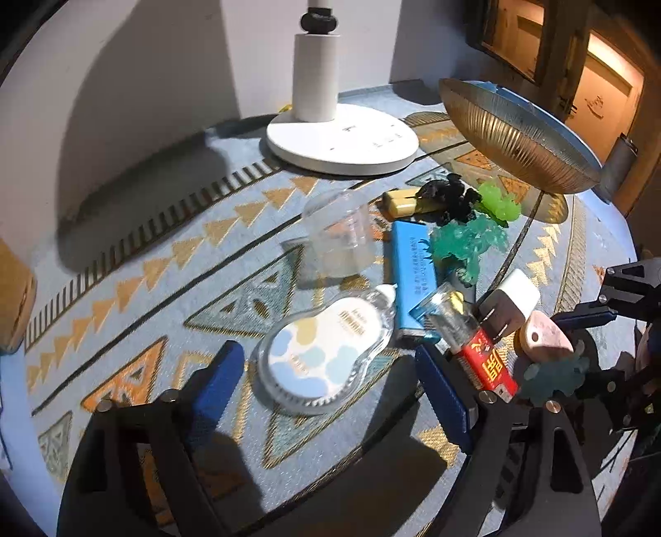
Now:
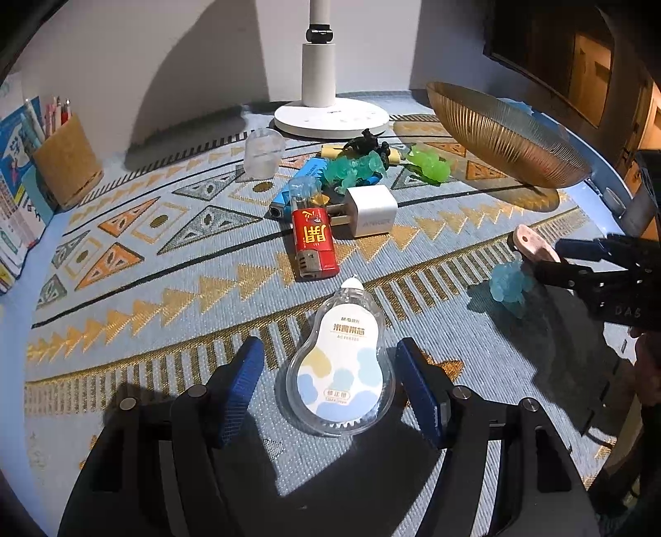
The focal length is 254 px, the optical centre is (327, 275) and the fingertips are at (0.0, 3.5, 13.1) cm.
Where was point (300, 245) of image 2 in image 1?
[487, 386]
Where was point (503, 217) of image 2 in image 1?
[555, 244]
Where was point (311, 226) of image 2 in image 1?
[487, 359]
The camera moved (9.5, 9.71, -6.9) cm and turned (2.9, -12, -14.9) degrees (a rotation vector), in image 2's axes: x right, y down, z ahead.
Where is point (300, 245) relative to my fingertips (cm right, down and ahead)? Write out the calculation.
In image 1: (487, 386)
Lens distortion: too large to triangulate
Estimated depth: about 14.6 cm
Right of the camera = (x - centre x) * depth / focal length = (300 - 327) * 14.6 / 254 = -1.6 cm
Down from the camera = (y - centre y) * depth / focal length = (245 - 275) * 14.6 / 254 = -1.7 cm
From the fingertips = (right, down, depth) - fingertips = (-1.6, -1.7, 14.6) - (0.0, 3.5, 13.1) = (-1.6, -5.2, 1.5) cm
Between the fingers? no
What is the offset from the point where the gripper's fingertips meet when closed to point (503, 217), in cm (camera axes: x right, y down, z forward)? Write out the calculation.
In image 1: (555, 244)
Lens distortion: too large to triangulate
Estimated depth: about 19.4 cm
Right of the camera: about 16.7 cm
Down from the camera: about -5.6 cm
From the fingertips = (right, down, depth) - fingertips = (16.7, -5.6, 19.4) - (0.0, 3.5, 13.1) = (16.7, -9.1, 6.3) cm
Between the fingers? no
